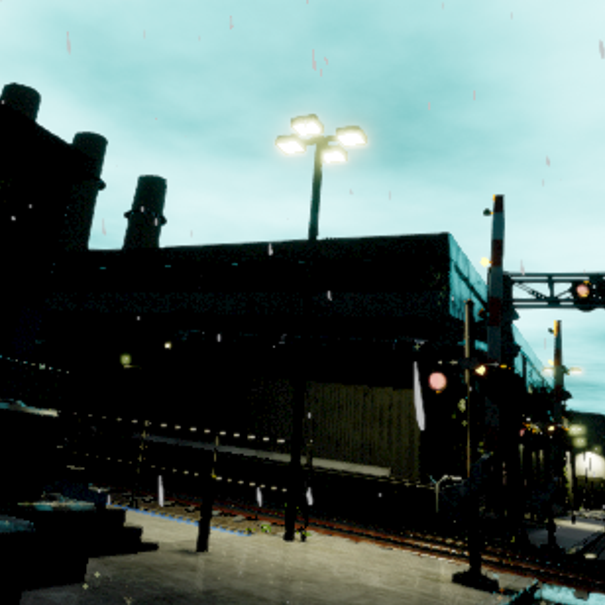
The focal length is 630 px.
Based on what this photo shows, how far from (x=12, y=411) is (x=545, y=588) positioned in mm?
12129

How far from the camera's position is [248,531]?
647 inches

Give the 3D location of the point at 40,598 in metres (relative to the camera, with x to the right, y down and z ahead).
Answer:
(-2.83, 3.04, 7.06)

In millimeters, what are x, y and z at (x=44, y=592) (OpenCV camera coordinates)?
(-2895, 3087, 7315)

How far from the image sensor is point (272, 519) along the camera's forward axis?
58.7 ft

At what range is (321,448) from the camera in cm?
2227

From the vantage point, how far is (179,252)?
106 feet

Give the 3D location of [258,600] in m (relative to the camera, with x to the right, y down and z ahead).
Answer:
(-0.66, 3.62, 8.82)

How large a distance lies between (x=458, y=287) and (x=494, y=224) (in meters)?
15.2

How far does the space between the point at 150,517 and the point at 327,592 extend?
7.24 metres

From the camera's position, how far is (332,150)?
17483 mm

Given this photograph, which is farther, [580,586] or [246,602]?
[580,586]

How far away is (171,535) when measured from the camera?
45.3ft

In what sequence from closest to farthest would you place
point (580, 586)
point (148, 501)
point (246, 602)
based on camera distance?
point (246, 602)
point (580, 586)
point (148, 501)

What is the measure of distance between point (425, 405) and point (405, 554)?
21.5 ft

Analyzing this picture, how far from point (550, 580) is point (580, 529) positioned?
94.9 ft

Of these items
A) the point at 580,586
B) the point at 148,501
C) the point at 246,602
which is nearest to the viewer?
the point at 246,602

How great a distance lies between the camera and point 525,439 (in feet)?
78.9

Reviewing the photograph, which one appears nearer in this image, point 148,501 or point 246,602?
point 246,602

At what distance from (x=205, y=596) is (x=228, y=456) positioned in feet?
49.0

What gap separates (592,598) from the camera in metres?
14.7

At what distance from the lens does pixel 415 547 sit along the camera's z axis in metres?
16.4
